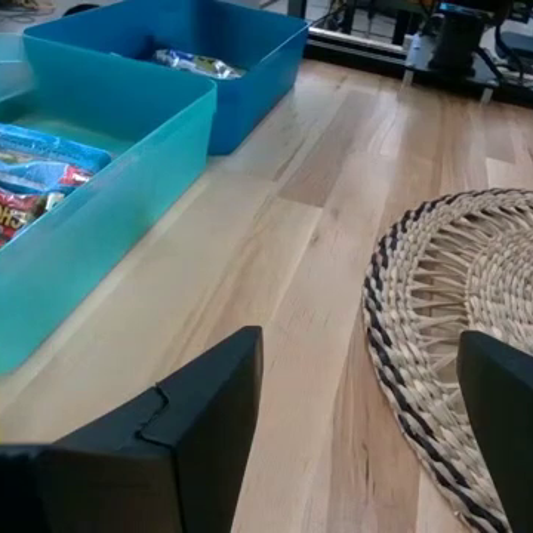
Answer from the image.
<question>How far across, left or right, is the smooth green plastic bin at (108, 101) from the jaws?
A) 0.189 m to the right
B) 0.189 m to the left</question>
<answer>B</answer>
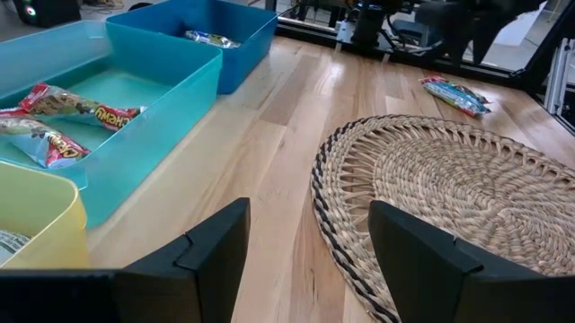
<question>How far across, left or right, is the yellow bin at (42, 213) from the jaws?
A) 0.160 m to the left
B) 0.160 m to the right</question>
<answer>A</answer>
